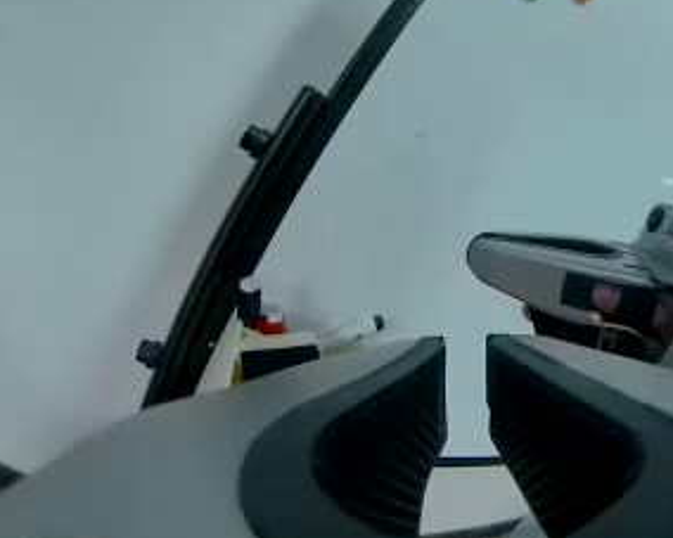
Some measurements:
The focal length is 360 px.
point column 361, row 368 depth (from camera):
10.1 cm
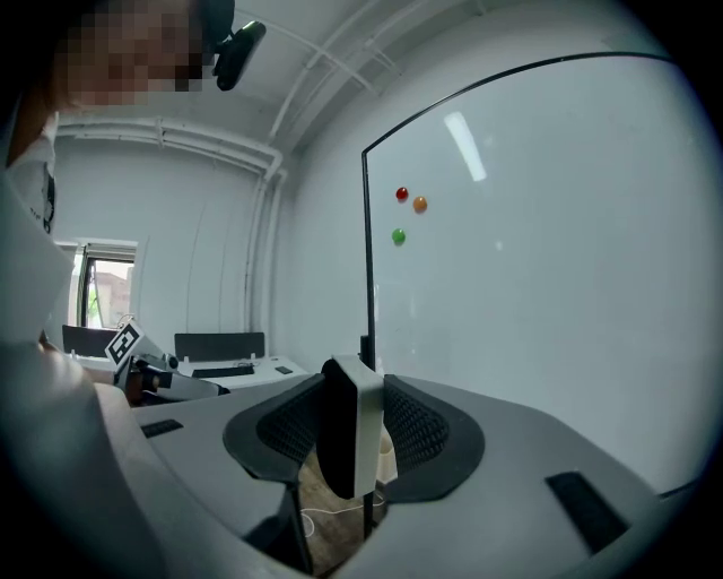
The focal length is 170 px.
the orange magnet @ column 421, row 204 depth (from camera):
31.3 cm
